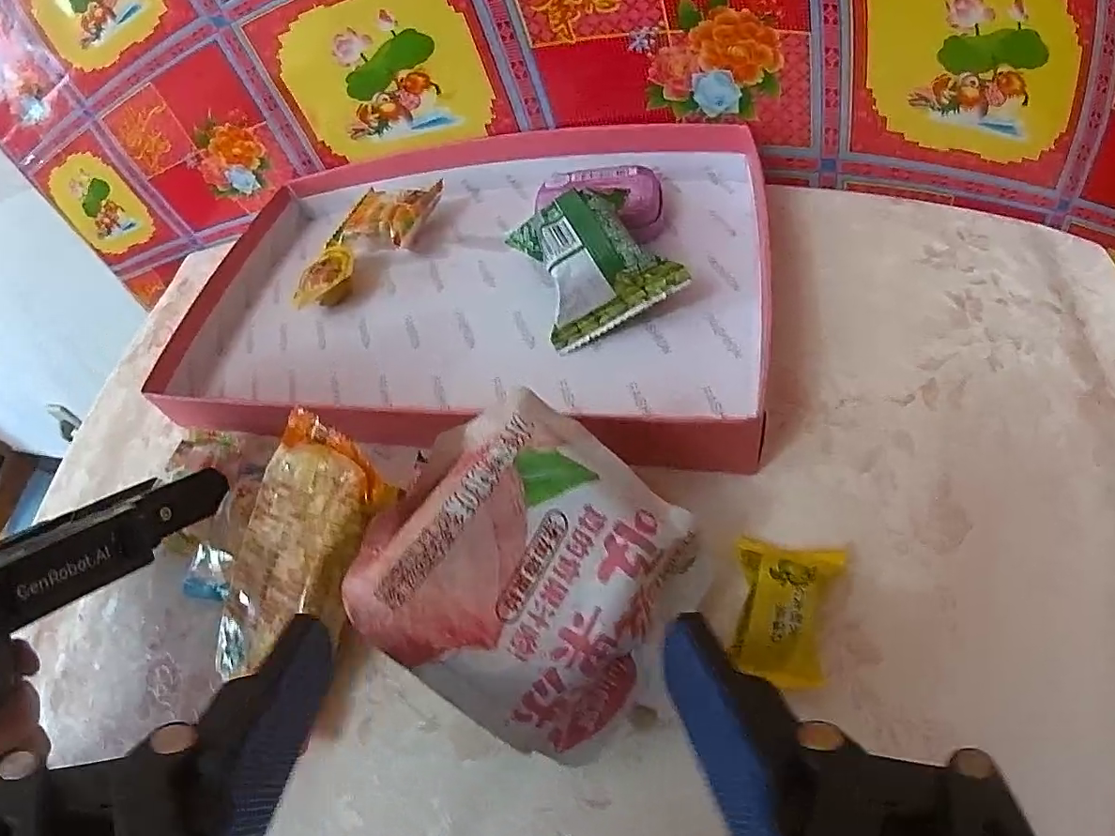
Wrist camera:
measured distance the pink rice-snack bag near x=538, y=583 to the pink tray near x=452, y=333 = 15 centimeters
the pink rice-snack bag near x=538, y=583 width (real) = 7 centimeters
